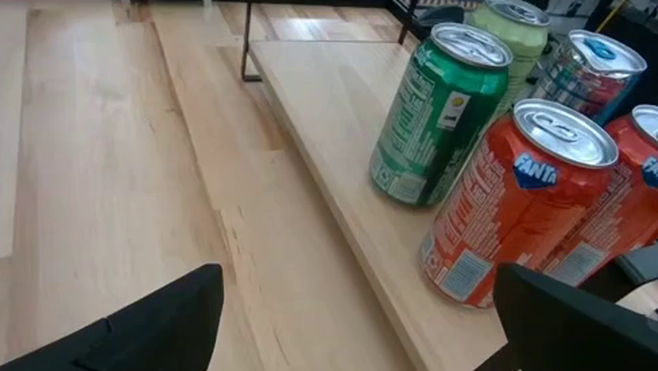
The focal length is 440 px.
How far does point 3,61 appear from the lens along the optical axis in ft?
1.427

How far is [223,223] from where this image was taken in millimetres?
347

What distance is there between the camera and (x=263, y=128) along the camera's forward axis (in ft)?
1.471

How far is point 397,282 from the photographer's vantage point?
11.24 inches

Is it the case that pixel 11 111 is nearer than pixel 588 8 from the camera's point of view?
Yes

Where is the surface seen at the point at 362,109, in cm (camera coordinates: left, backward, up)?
(-3.2, -42.7, 7.3)

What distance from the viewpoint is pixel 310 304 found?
31.0cm

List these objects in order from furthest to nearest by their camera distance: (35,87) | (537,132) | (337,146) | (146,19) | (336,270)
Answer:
1. (146,19)
2. (35,87)
3. (337,146)
4. (336,270)
5. (537,132)

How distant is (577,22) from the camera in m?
3.459

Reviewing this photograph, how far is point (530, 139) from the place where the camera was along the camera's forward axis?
215 mm

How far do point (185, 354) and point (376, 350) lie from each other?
0.235m

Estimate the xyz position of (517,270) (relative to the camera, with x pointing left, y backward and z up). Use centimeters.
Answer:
(-4.3, -9.9, -1.9)

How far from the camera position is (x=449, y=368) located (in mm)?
246

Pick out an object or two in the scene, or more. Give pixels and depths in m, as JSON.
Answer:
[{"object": "light wood deck", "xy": [298, 93], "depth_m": 0.424}]

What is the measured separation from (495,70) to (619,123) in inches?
3.13

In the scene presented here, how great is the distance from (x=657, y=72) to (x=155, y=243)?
2498 mm

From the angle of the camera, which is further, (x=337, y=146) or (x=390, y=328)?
(x=337, y=146)

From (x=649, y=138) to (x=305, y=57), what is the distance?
32.9 centimetres
